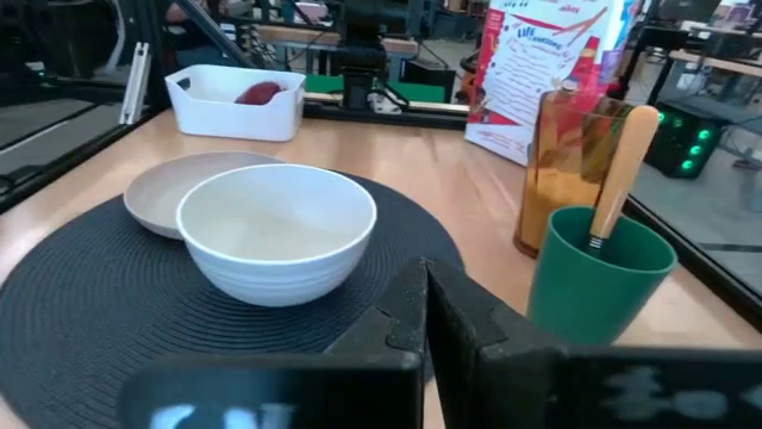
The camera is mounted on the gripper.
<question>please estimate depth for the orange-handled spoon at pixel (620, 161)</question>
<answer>About 0.274 m.</answer>
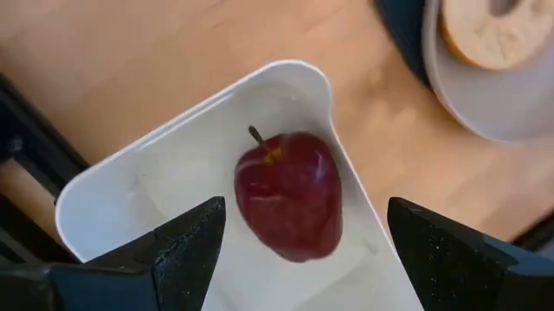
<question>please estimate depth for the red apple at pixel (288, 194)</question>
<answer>About 0.152 m.</answer>
